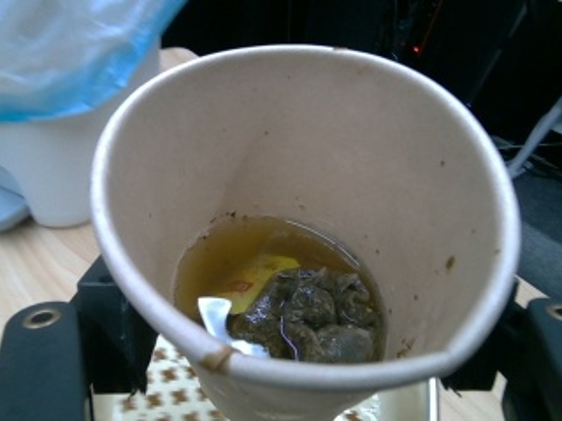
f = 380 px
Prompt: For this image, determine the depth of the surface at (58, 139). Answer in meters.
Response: Roughly 0.278 meters.

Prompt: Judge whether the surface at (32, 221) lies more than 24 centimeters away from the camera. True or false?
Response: True.

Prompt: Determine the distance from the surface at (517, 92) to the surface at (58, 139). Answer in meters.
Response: Roughly 2.023 meters.

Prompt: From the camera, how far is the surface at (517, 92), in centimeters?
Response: Roughly 181.5 centimeters.

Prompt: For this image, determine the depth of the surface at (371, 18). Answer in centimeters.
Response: Roughly 152.2 centimeters.

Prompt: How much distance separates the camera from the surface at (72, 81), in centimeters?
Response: Roughly 24.7 centimeters.

